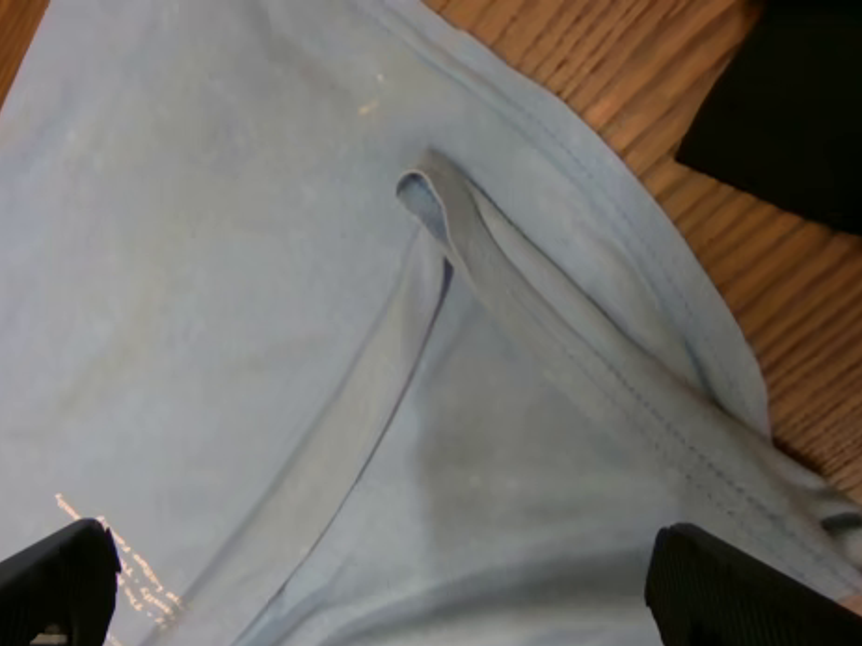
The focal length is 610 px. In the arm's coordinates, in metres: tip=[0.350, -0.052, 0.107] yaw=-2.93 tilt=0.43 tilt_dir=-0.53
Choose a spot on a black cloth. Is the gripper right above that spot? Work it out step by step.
Black cloth: at (836, 129)
Where the gripper would land: (493, 389)
Offset right in the picture ≈ 0.089 m
Offset up in the picture ≈ 0.079 m
Picture right, in the arm's axes = (cos(yaw), sin(yaw)) = (cos(-2.93), sin(-2.93)) = (-0.978, -0.210)
Picture up, in the arm's axes = (-sin(yaw), cos(yaw)) = (0.210, -0.978)
Move = offset right × picture right + offset up × picture up = 0.089 × (-0.978, -0.210) + 0.079 × (0.210, -0.978) = (-0.070, -0.096) m
New position = tip + move = (0.350, -0.052) + (-0.070, -0.096) = (0.280, -0.148) m
Length of the move = √((-0.070)² + (-0.096)²) = 0.119 m
Lined up (within 0.02 m)? 0.119 ≥ 0.02, so no
